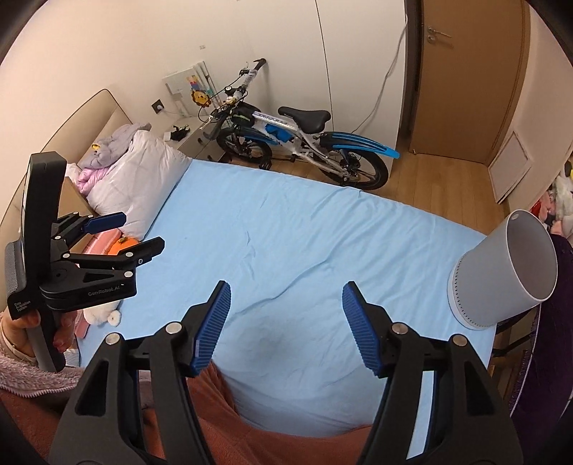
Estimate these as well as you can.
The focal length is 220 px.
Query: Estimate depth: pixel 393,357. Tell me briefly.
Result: Looking through the camera, pixel 393,357 is about 71 mm away.
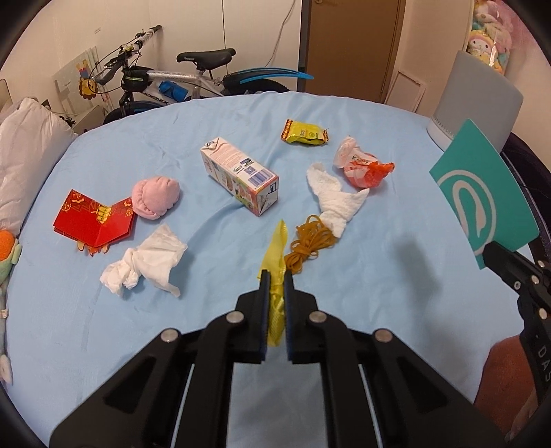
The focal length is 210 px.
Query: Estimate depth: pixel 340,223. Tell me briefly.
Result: Looking through the camera, pixel 340,223 is about 245 mm away.
